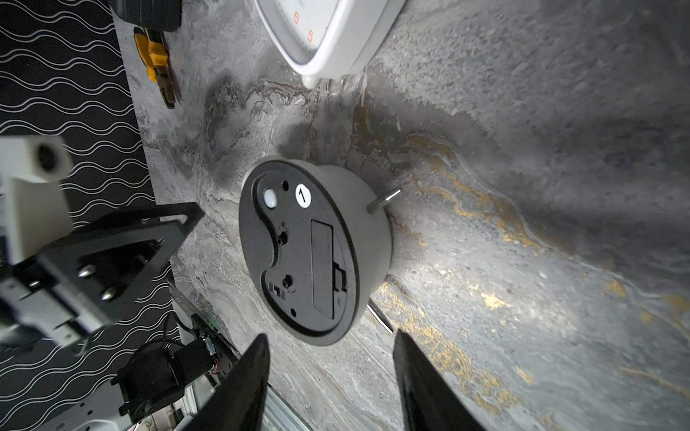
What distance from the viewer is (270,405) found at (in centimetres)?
37.6

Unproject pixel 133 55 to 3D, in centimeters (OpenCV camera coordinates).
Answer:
(-39.0, -28.3, 46.8)

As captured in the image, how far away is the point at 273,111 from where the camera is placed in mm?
222

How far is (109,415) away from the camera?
1.158 feet

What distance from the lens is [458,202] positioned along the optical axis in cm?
13.3

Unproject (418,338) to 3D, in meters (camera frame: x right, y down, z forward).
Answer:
(0.059, 0.084, 0.170)

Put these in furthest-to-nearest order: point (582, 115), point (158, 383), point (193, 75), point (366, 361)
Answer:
point (158, 383) > point (193, 75) > point (366, 361) > point (582, 115)

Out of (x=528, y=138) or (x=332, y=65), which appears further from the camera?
(x=332, y=65)

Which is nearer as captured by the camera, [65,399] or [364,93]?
[364,93]

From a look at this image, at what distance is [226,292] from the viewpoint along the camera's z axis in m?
0.407

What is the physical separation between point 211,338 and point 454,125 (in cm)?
55.5

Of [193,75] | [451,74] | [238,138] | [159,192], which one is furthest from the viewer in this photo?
[159,192]

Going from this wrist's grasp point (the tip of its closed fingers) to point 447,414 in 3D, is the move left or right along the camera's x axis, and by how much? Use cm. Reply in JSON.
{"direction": "right", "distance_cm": 2.7}

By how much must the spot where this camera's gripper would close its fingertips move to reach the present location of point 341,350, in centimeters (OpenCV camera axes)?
(0.6, 7.3, 13.5)

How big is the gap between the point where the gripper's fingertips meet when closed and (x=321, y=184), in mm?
75

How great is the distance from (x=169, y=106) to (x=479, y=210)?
0.418m

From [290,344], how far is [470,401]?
0.204m

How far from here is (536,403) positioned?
0.128 meters

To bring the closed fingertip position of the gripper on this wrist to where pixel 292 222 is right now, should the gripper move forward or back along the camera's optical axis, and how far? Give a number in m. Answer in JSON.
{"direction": "forward", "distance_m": 0.057}

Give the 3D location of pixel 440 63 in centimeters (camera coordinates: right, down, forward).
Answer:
(5.5, -7.1, 12.4)

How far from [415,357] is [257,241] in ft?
0.437

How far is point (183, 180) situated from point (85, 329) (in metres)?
0.287

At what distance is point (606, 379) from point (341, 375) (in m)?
0.194

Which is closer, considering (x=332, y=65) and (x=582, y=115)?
(x=582, y=115)

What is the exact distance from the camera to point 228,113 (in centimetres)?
27.5

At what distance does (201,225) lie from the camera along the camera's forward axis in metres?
0.415

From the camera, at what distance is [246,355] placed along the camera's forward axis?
81 millimetres
